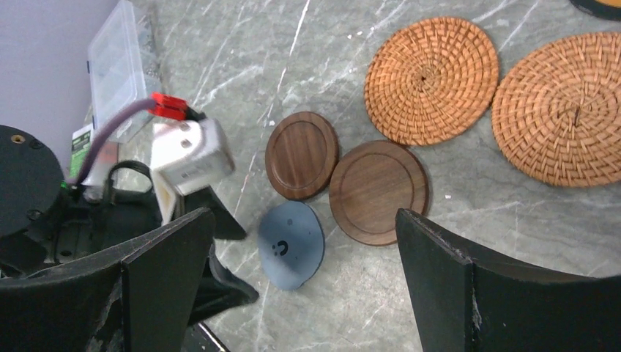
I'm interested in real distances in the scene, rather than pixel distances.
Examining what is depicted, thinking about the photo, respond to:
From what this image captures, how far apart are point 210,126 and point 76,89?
62.7cm

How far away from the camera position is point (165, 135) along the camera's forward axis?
19.8 centimetres

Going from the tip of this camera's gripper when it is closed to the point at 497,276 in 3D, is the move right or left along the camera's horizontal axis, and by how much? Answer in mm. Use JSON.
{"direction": "right", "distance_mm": 44}

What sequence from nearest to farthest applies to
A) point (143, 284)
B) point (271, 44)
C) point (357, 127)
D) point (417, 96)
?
point (143, 284), point (417, 96), point (357, 127), point (271, 44)

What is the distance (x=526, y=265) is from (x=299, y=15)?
345 millimetres

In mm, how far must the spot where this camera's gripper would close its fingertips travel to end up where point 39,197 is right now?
137

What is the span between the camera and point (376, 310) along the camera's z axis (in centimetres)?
26.6

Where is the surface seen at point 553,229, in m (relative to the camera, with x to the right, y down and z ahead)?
(0.155, 0.036, 0.206)

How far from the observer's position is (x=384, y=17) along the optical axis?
0.958 ft

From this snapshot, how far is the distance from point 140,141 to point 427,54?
1.510 ft

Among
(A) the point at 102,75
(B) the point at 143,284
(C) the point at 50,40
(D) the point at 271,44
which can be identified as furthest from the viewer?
(C) the point at 50,40

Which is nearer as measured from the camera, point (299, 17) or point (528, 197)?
point (528, 197)

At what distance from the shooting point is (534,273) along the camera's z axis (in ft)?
0.228

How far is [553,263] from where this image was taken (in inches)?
8.02

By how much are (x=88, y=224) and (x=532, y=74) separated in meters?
0.317

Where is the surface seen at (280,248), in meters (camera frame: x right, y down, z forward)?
(-0.037, 0.076, 0.327)

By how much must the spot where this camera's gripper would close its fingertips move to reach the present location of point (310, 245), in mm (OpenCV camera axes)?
(0, 50, 159)

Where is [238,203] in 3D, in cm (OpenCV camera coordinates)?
(-9.1, 3.4, 37.3)

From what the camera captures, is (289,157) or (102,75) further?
(102,75)

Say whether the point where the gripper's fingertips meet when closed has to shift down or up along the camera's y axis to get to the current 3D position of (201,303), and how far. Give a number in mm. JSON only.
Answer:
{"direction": "down", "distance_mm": 87}

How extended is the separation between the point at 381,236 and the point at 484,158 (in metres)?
0.099

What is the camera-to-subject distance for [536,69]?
21.7cm

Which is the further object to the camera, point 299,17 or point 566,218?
point 299,17

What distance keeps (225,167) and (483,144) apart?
7.27 inches

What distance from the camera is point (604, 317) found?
0.045 meters

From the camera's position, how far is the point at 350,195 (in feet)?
0.935

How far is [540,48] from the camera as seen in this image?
217mm
